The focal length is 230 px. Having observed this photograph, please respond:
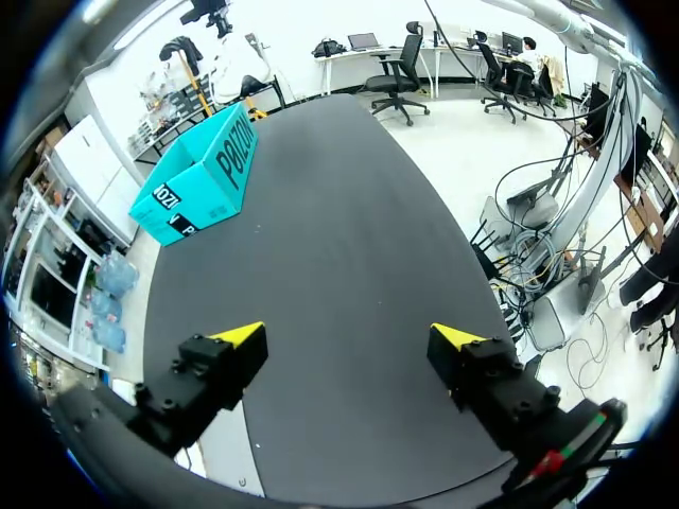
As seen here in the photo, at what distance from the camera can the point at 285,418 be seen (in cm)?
23.1

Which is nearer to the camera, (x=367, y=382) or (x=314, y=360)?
(x=367, y=382)

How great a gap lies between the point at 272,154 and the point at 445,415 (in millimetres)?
704

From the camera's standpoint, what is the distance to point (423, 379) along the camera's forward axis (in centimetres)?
23.3

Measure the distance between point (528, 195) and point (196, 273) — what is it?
4.138ft

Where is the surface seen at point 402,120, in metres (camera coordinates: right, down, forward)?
(0.614, -1.359, 2.015)

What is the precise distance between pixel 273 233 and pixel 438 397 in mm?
383

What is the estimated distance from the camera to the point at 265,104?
258.6 centimetres

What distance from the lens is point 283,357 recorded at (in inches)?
11.06

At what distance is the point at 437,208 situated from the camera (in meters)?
0.371

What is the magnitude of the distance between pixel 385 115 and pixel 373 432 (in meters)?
2.625

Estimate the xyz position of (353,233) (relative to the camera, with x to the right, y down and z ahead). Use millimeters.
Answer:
(16, -27, 373)

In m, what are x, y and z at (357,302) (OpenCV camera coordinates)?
(0.018, 0.074, 0.308)

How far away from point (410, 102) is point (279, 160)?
2.127m

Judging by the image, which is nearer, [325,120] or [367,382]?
[367,382]

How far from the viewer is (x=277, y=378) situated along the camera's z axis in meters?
0.265

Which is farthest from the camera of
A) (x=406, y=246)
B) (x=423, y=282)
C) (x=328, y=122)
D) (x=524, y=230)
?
(x=524, y=230)

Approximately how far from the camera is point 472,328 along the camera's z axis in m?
0.253

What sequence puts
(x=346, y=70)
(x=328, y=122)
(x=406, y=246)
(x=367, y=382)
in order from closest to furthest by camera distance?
(x=367, y=382)
(x=406, y=246)
(x=328, y=122)
(x=346, y=70)

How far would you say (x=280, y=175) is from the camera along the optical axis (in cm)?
51.3

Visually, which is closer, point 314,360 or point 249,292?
point 314,360

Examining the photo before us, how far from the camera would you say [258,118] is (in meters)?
2.092

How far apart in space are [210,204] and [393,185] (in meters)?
0.388
